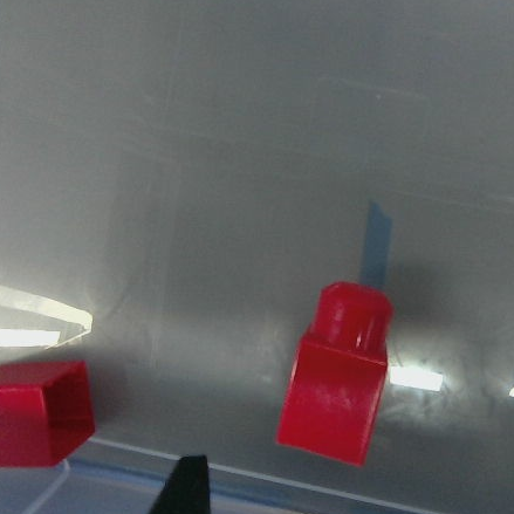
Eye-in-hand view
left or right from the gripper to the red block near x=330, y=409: Left.
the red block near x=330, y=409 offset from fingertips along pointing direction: 24 millimetres.
